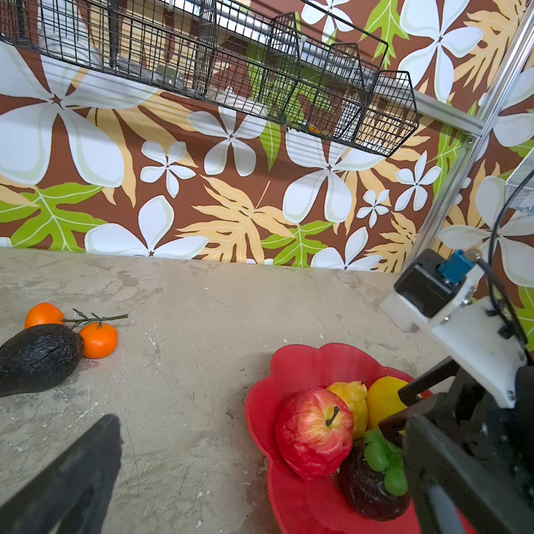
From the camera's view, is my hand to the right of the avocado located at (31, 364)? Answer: yes
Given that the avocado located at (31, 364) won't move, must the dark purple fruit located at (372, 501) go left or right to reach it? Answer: left
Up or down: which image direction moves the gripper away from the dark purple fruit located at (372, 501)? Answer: up
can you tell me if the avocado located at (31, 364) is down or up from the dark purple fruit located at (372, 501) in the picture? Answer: up
